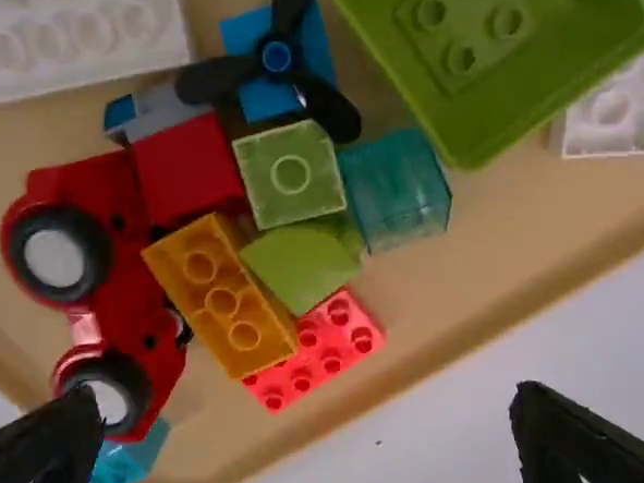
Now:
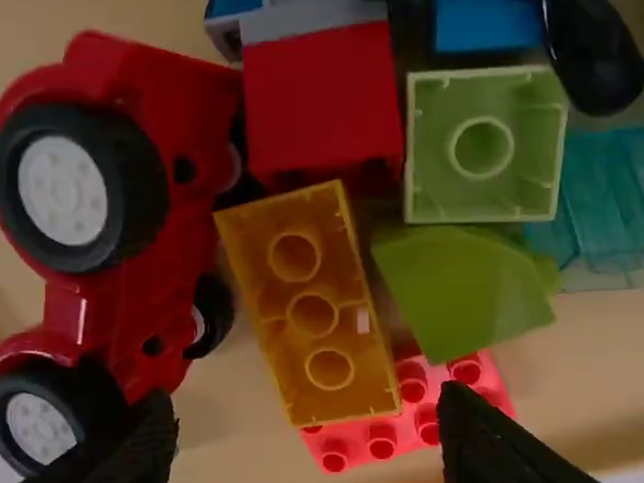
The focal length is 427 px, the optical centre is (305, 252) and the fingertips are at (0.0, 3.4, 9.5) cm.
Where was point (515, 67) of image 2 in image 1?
[294, 122]
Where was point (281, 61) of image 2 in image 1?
[155, 149]
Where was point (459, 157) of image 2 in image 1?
[281, 182]
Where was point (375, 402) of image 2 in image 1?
[280, 352]
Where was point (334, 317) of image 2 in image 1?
[236, 301]
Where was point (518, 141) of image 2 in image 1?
[311, 165]
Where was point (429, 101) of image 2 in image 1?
[253, 153]
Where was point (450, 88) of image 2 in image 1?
[261, 143]
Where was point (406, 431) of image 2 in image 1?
[315, 368]
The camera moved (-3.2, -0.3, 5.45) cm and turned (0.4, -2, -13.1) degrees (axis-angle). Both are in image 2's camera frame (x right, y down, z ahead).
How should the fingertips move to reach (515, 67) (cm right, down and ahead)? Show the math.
Same point in image 1: (294, 122)
Lens distortion: small
Corrected for the turn = (294, 122) rotated by (-0.4, 2, 13.1) degrees = (338, 128)
Parallax in x = 338 - 515 = -177 px
Pixels from centre = 338 - 305 = 33 px
Depth = (focal length × move right - pixels from centre × move ahead) / parallax = (427 × (-3.2) - 33 × 5.45) / (-177) = (-1366.4 - 179.85) / (-177) = -1546.25 / (-177) = 8.7 cm
Right of the camera = (x - centre x) × depth / focal length = (515 - 305) × 8.7 / 427 = 4.3 cm
Down from the camera = (y - centre y) × depth / focal length = (67 - 252) × 8.7 / 427 = -3.8 cm
Offset = (right, down, depth) - fingertips = (4.3, -3.8, 8.7) - (0.0, 3.4, 9.5) = (4.3, -7.2, -0.8) cm
If I closed now, would that point be between the fingertips? no
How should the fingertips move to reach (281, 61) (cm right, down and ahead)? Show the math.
Same point in image 1: (155, 149)
Lens distortion: small
Corrected for the turn = (155, 149) rotated by (-0.4, 2, 13.1) degrees = (198, 124)
Parallax in x = 198 - 281 = -83 px
Pixels from centre = 198 - 305 = -107 px
Depth = (focal length × move right - pixels from centre × move ahead) / parallax = (427 × (-3.2) - (-107) × 5.45) / (-83) = (-1366.4 - (-583.15)) / (-83) = -783.25 / (-83) = 9.4 cm
Right of the camera = (x - centre x) × depth / focal length = (281 - 305) × 9.4 / 427 = -0.5 cm
Down from the camera = (y - centre y) × depth / focal length = (61 - 252) × 9.4 / 427 = -4.2 cm
Offset = (right, down, depth) - fingertips = (-0.5, -4.2, 9.4) - (0.0, 3.4, 9.5) = (-0.5, -7.6, -0.1) cm
If I closed now, would that point be between the fingertips? no
